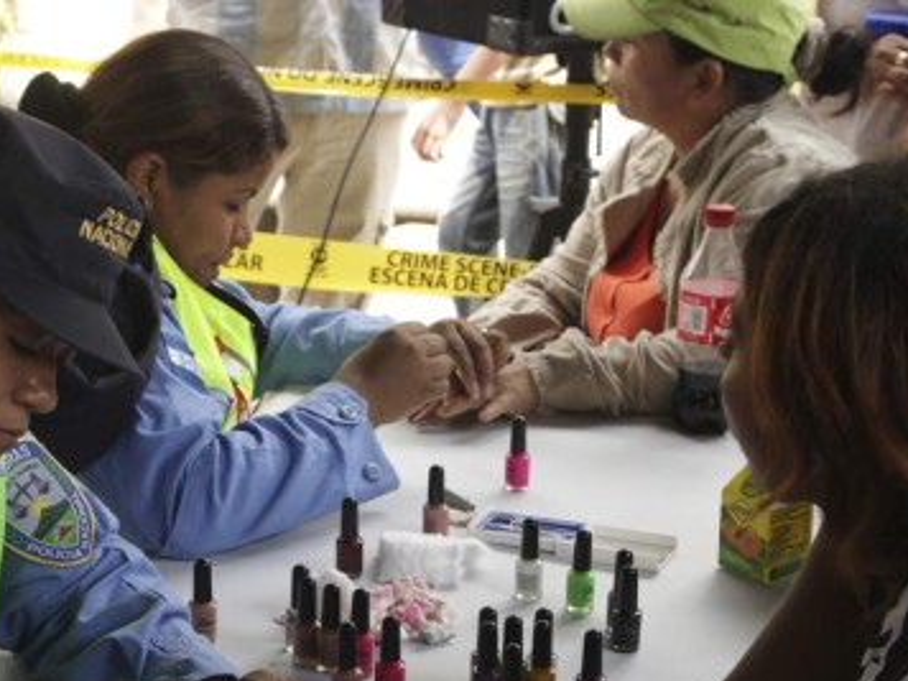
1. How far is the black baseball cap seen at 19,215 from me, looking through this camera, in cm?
183.7cm
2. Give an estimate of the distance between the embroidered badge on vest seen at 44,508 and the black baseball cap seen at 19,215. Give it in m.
0.311m
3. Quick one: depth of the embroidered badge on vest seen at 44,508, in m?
2.083m
